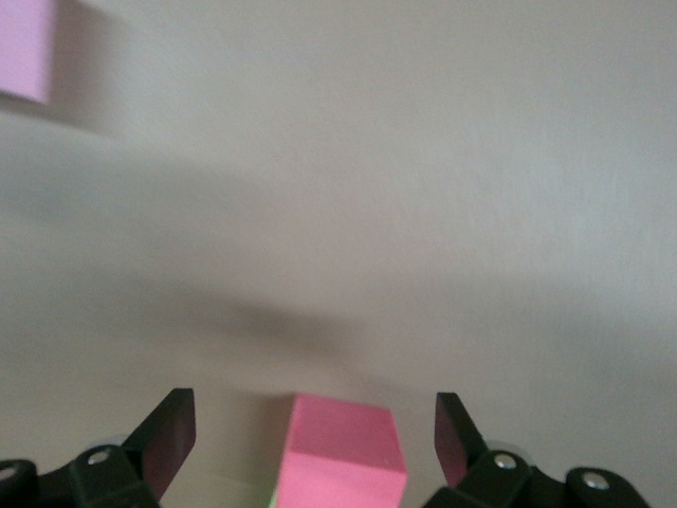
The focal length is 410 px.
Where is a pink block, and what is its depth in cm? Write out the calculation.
Location: (339, 450)
Edge pixels: (283, 449), (406, 467)
Apparent size = sqrt((406 - 283)**2 + (467 - 449)**2) = 124 px
Physical size ~ 6.1 cm
Distance = focal length * physical size / apparent size = 410 * 6.1 / 124 = 20.2 cm
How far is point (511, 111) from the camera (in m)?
0.23
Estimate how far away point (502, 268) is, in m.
0.24
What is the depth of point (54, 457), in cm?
25.3
